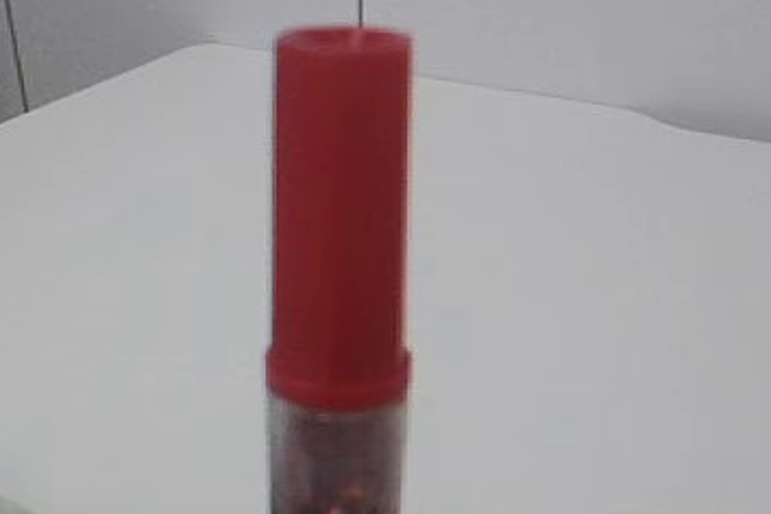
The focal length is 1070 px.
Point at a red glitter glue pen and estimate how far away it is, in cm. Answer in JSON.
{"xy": [338, 358], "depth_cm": 9.3}
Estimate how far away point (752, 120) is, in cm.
74.5
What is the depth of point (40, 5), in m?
1.065
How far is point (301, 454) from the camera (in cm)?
9.8
